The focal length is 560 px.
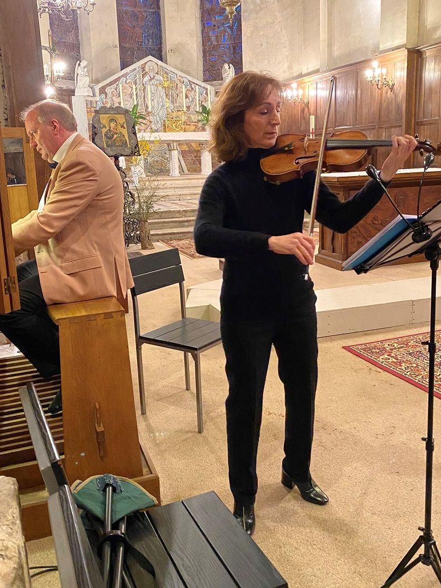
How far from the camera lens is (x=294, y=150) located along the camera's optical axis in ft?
6.44

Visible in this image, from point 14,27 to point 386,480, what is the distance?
4138 mm

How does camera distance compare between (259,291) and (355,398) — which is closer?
(259,291)

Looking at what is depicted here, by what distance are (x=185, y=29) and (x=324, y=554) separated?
19.1m

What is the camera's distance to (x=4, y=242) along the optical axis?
6.70 feet

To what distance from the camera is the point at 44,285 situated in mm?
2449

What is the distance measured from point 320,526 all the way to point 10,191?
330cm

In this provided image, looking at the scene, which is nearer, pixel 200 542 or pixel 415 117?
pixel 200 542

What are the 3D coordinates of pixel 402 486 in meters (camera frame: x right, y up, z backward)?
(0.81, -0.85, -2.48)

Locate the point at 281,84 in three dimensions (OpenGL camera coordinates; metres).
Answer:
(0.22, 0.76, -1.97)

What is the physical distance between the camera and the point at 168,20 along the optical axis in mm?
18187

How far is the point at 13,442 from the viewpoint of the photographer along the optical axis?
7.81 feet

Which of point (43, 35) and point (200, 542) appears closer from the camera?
point (200, 542)

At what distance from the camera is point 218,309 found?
4514 mm

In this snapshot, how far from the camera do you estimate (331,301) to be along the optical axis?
461 cm

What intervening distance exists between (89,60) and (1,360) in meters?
16.2

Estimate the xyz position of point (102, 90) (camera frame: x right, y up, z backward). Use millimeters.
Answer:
(-3279, 5670, -15372)

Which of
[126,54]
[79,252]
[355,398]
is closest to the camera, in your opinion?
[79,252]

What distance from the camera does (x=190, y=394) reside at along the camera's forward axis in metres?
3.52

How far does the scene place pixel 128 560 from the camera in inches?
54.6

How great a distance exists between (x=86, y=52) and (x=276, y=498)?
17521 mm

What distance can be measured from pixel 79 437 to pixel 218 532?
0.97m

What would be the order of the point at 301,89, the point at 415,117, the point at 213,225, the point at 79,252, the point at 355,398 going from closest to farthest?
the point at 213,225
the point at 79,252
the point at 355,398
the point at 415,117
the point at 301,89
